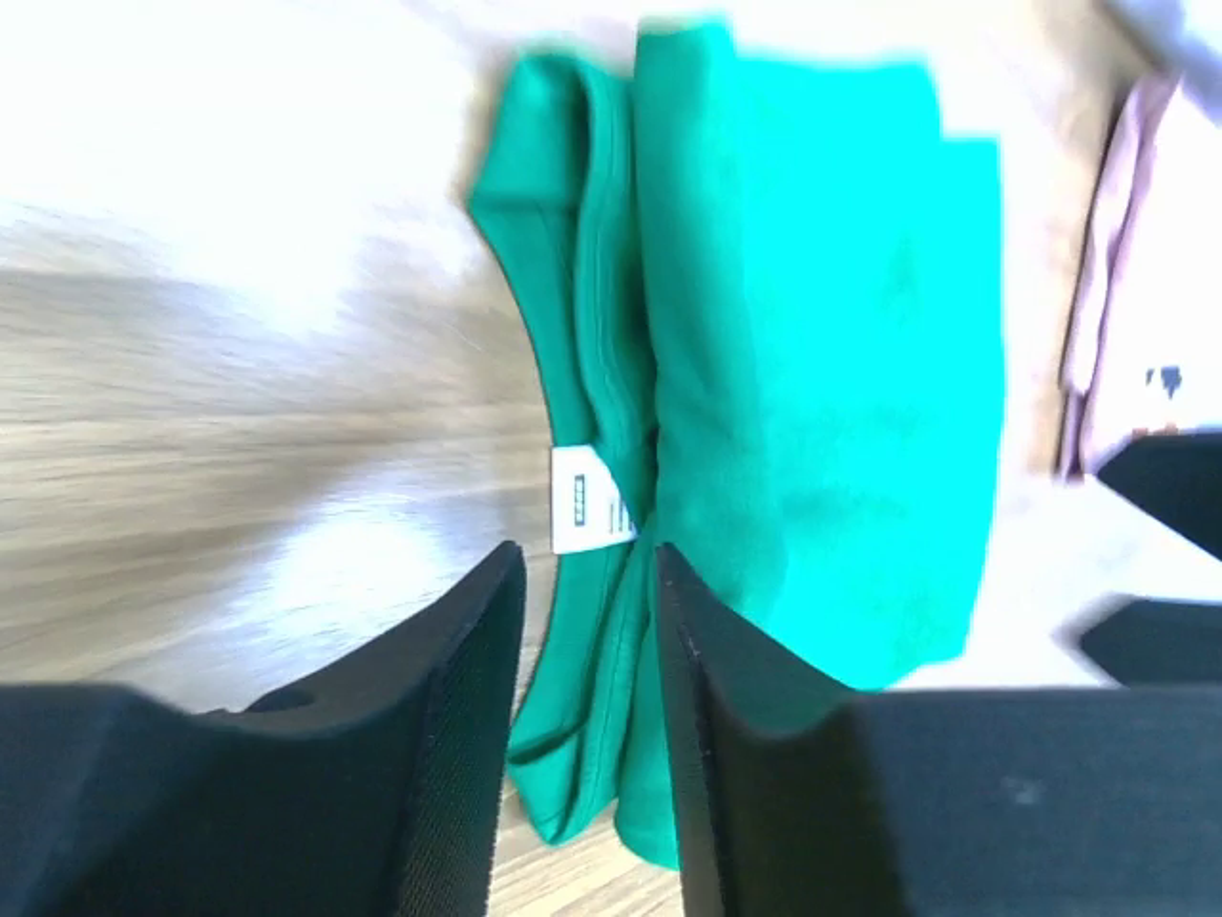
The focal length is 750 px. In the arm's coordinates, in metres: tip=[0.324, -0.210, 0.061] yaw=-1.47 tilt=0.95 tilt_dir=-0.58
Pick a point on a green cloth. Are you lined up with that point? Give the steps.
Green cloth: at (680, 262)
Spot straight below the gripper: (445, 497)
Gap right in the picture ≈ 0.044 m
Gap up in the picture ≈ 0.058 m
Picture right, in the arm's axes = (cos(yaw), sin(yaw)) = (cos(-1.47), sin(-1.47)) = (0.101, -0.995)
Picture up, in the arm's axes = (-sin(yaw), cos(yaw)) = (0.995, 0.101)
Move = gap right × picture right + gap up × picture up = 0.044 × (0.101, -0.995) + 0.058 × (0.995, 0.101) = (0.062, -0.038) m
New position = tip + move = (0.324, -0.210) + (0.062, -0.038) = (0.386, -0.248) m
Length of the move = √(0.062² + (-0.038)²) = 0.073 m
Lined up (within 0.02 m)? 0.073 ≥ 0.02, so no
